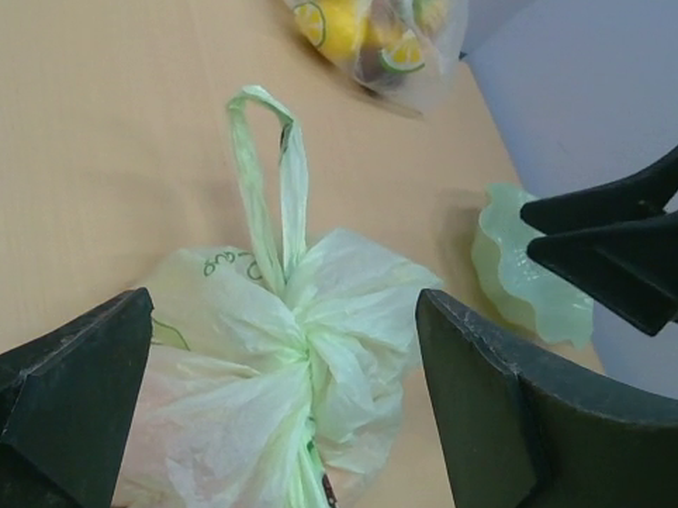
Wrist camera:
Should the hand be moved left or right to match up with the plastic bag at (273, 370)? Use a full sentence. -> The side of the gripper that the plastic bag at (273, 370) is on is the left.
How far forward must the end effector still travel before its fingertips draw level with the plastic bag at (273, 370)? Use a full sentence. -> The forward distance from the fingertips along the gripper's pointing direction to the plastic bag at (273, 370) is 5.0 centimeters.
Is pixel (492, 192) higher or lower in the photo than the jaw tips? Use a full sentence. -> Pixel (492, 192) is higher in the photo.
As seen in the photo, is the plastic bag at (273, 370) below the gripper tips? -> Yes.
